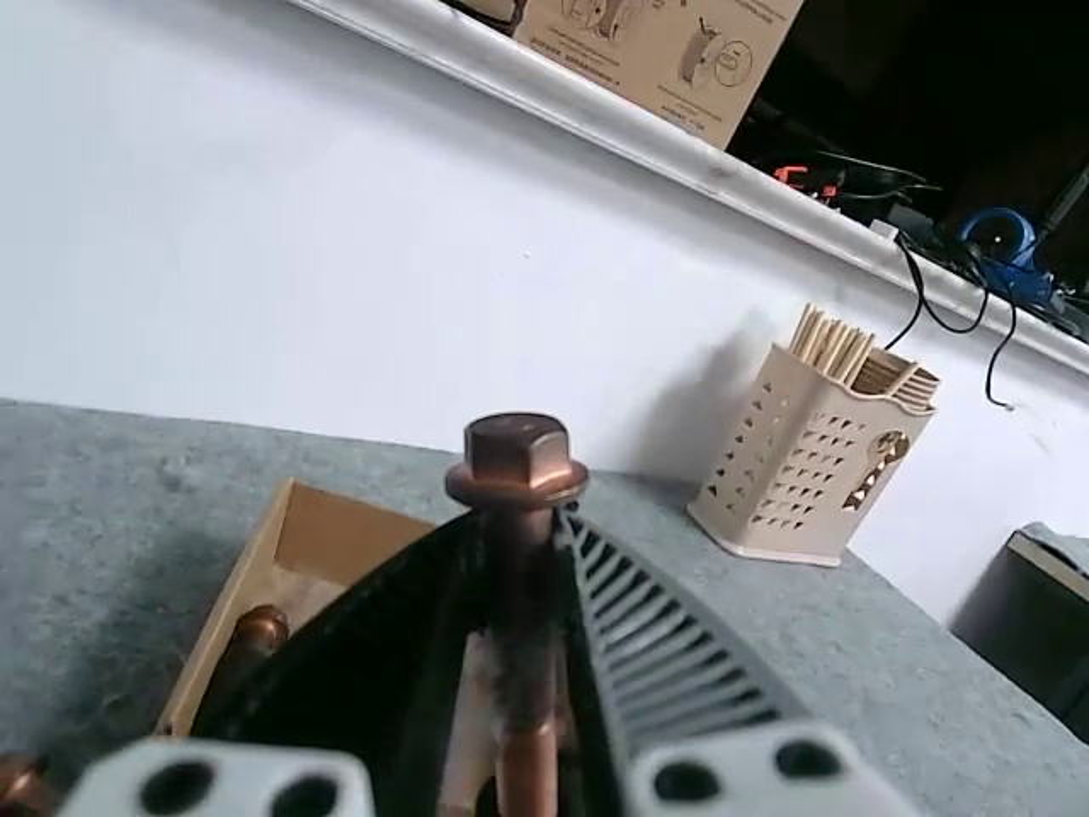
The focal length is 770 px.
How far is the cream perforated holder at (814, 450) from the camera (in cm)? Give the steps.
Real size ≈ 16.0 cm
Edges: (759, 557), (849, 387)
Size in pixels = √((849 − 759)² + (557 − 387)²) = 192 px
Depth = focal length × real size ÷ size in pixels = 770 × 16.0 ÷ 192 = 64.2 cm
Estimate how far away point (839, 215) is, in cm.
64.9
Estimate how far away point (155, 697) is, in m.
0.29
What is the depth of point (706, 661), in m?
0.09
